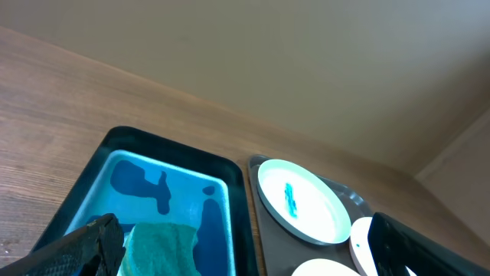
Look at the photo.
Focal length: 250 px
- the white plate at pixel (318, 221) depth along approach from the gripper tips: 248 mm.
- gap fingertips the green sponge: 167 mm.
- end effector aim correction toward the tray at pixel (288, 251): Right: 59 mm, down: 215 mm.
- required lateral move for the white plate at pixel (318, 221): Right.
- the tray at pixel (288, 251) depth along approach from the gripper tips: 165 mm.
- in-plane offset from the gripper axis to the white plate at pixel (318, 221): Right: 126 mm, down: 241 mm.
